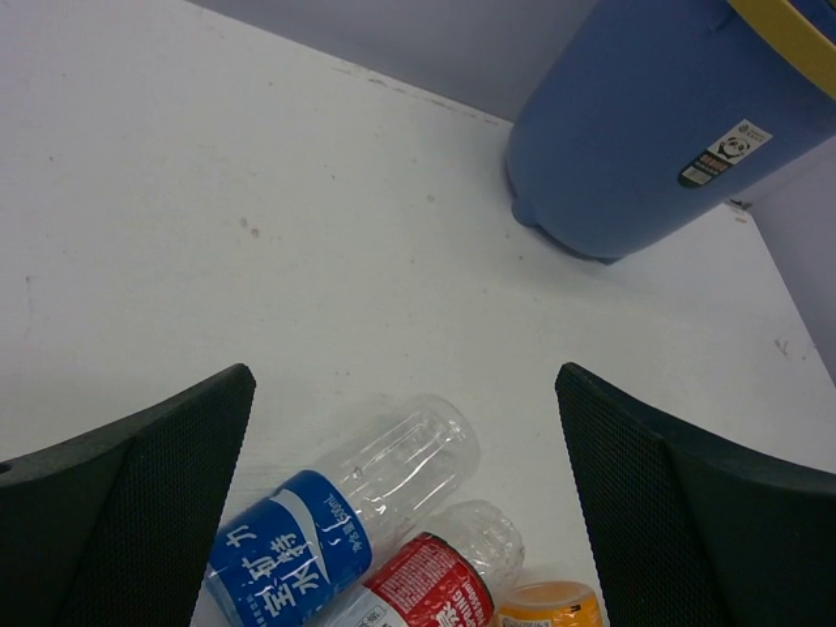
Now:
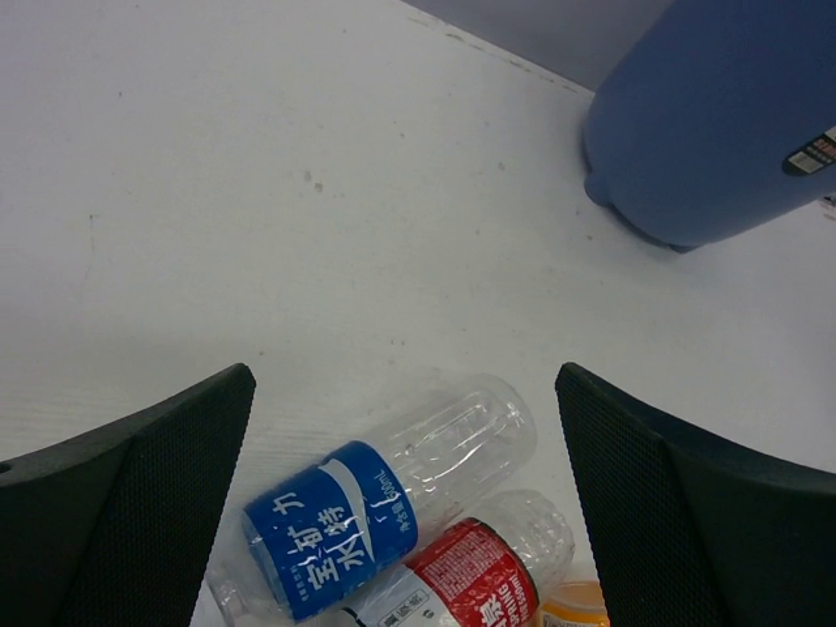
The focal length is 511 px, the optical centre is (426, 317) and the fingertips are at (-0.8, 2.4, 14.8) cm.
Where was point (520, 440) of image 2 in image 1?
[464, 454]
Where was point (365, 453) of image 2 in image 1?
[314, 481]
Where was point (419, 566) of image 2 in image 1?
[376, 584]
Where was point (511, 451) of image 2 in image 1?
[456, 464]
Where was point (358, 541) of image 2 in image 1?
[312, 565]
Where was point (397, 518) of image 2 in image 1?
[349, 538]
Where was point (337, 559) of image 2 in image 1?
[292, 584]
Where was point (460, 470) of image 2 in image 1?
[407, 487]
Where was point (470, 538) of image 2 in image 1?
[423, 552]
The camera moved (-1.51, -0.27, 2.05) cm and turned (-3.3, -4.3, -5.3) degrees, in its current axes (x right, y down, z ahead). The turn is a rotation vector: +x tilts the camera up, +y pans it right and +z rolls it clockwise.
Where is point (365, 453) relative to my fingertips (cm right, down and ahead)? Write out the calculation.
Same point in image 1: (314, 481)
Lens distortion: small
Without the rotation = (314, 481) rotated by (3.3, 4.3, 5.3) degrees = (342, 438)
Shift in x = 342 − 365 = -23 px
Pixels from centre = 342 − 426 = -84 px
Depth = (focal length × move right − pixels from centre × move ahead) / shift = (511 × (-1.51) − (-84) × 2.05) / (-23) = (-771.61 − (-172.2)) / (-23) = -599.41 / (-23) = 26.1 cm
Right of the camera = (x − centre x) × depth / focal length = (365 − 426) × 26.1 / 511 = -3.1 cm
Down from the camera = (y − centre y) × depth / focal length = (453 − 317) × 26.1 / 511 = 6.9 cm
Offset = (right, down, depth) − fingertips = (-3.1, 6.9, 26.1) − (-0.8, 2.4, 14.8) = (-2.3, 4.5, 11.3) cm
Is that point where the fingertips would close? no
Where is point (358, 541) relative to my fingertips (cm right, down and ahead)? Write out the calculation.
Same point in image 1: (312, 565)
Lens distortion: small
Without the rotation = (312, 565) rotated by (3.3, 4.3, 5.3) degrees = (334, 517)
Shift in x = 334 − 358 = -24 px
Pixels from centre = 334 − 426 = -92 px
Depth = (focal length × move right − pixels from centre × move ahead) / shift = (511 × (-1.51) − (-92) × 2.05) / (-24) = (-771.61 − (-188.6)) / (-24) = -583.01 / (-24) = 24.3 cm
Right of the camera = (x − centre x) × depth / focal length = (358 − 426) × 24.3 / 511 = -3.2 cm
Down from the camera = (y − centre y) × depth / focal length = (541 − 317) × 24.3 / 511 = 10.7 cm
Offset = (right, down, depth) − fingertips = (-3.2, 10.7, 24.3) − (-0.8, 2.4, 14.8) = (-2.4, 8.3, 9.5) cm
Is that point where the fingertips would close? no
